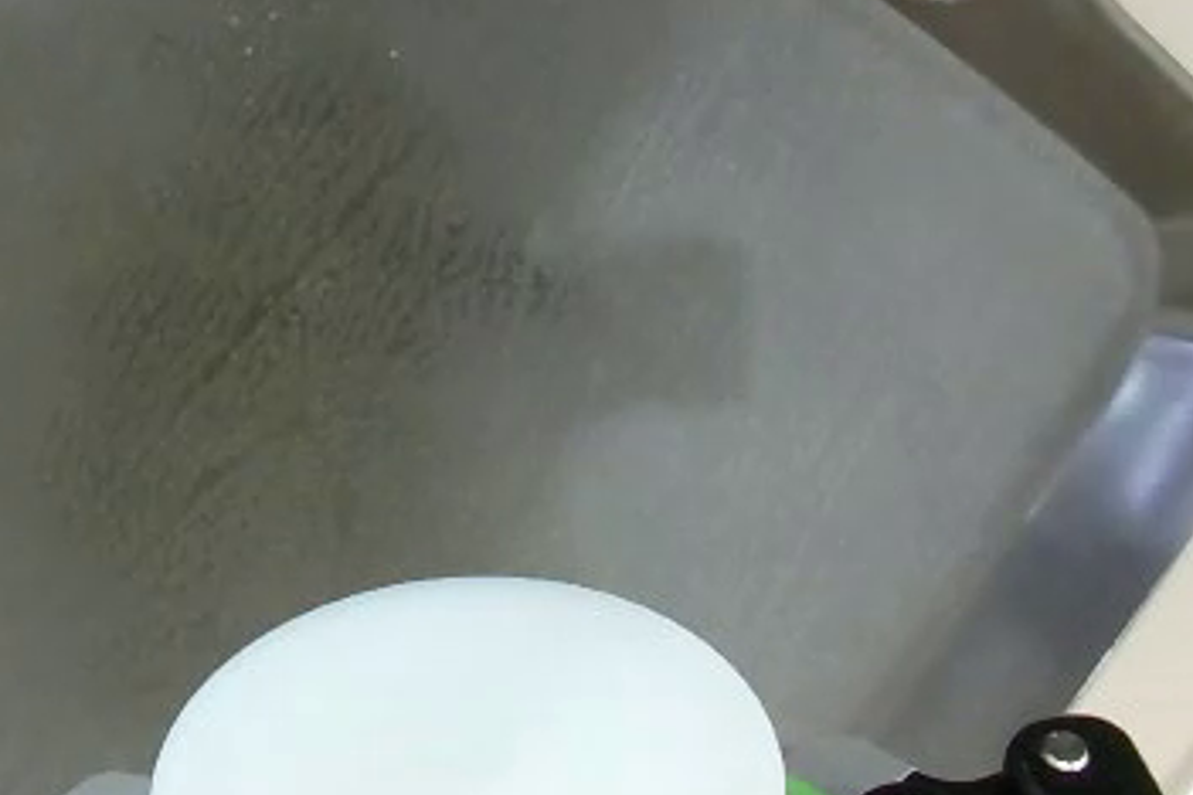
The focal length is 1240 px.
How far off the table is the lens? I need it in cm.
The camera is at 19.6 centimeters.

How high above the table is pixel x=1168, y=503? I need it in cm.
It's 2.2 centimeters up.

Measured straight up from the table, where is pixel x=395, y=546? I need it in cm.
It's 0.0 centimeters up.

